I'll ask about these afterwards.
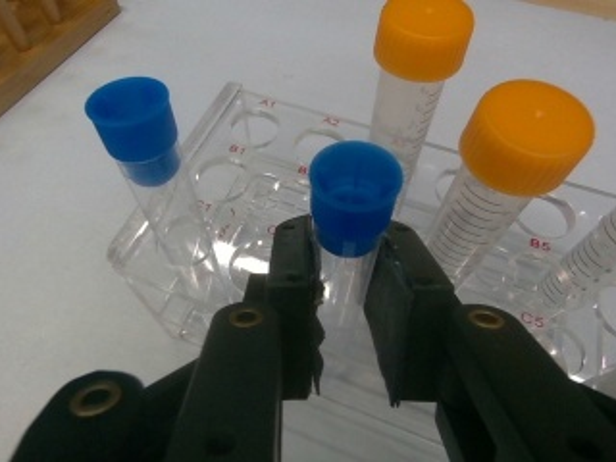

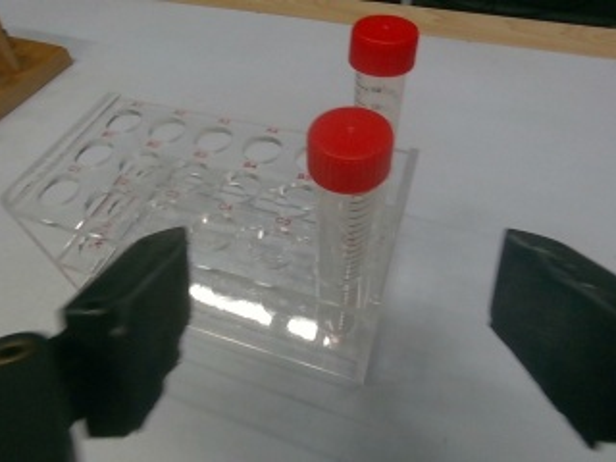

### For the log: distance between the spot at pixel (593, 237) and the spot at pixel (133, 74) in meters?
roughly 0.355 meters

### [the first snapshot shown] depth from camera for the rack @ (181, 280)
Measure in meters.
roughly 0.118 meters

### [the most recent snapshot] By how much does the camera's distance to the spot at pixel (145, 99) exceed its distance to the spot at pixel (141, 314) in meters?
roughly 0.260 meters

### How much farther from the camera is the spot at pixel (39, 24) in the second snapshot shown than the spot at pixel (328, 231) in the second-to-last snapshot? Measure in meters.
0.346 meters

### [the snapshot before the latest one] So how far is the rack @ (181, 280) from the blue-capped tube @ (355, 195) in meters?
roughly 0.071 meters

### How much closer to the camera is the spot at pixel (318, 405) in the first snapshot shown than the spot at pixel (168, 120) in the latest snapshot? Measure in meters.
0.034 meters

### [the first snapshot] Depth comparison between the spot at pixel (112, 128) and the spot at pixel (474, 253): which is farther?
the spot at pixel (474, 253)

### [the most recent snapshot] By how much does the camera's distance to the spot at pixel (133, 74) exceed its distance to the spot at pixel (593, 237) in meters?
roughly 0.119 meters

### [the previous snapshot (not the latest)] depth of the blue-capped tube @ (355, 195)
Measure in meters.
roughly 0.066 meters

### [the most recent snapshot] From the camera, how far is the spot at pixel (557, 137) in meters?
roughly 0.282 meters

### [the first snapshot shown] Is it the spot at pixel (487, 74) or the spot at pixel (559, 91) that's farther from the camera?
the spot at pixel (487, 74)

